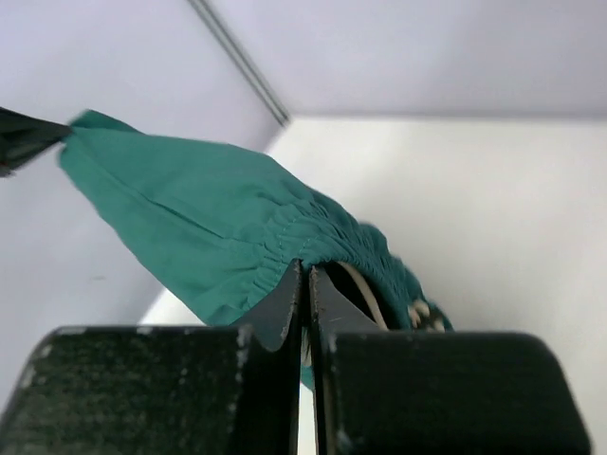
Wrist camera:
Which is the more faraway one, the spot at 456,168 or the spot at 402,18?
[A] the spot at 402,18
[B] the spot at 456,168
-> [B]
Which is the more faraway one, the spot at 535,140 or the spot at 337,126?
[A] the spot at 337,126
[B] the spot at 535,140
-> [A]
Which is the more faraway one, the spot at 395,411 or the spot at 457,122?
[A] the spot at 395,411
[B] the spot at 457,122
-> [B]
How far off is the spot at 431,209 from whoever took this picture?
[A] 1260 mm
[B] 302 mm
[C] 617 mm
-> [C]
